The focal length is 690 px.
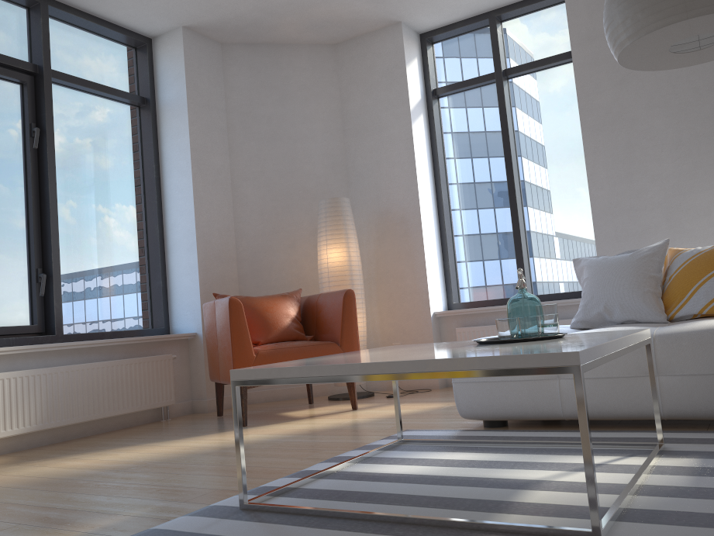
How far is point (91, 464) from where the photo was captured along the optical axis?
329 centimetres

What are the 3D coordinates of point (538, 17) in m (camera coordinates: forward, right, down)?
(5.53, 1.46, -2.01)

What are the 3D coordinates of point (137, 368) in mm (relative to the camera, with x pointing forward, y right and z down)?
(4634, -1486, 682)

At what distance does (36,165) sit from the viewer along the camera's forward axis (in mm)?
4566

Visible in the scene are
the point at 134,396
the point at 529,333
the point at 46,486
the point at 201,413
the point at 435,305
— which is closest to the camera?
the point at 529,333

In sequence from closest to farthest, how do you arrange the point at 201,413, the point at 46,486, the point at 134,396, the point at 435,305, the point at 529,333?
the point at 529,333 < the point at 46,486 < the point at 134,396 < the point at 201,413 < the point at 435,305

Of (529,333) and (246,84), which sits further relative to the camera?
(246,84)

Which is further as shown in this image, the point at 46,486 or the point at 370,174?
the point at 370,174

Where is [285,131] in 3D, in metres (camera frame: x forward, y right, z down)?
(5.79, -0.60, -1.16)

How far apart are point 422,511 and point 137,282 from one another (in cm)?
384

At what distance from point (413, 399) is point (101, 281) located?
7.89 ft

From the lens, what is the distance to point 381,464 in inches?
105

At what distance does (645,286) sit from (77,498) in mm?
2800

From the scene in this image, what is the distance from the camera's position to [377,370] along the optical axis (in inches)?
75.4

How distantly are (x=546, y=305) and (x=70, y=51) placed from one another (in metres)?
4.12

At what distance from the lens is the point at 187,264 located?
525 cm

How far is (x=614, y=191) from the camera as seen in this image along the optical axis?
4.76 metres

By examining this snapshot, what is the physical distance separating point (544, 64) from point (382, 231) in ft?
6.02

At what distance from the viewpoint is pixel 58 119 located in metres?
4.81

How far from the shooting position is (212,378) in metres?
4.69

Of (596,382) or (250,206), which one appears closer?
(596,382)

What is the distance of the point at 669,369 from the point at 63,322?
3751 millimetres

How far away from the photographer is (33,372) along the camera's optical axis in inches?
157
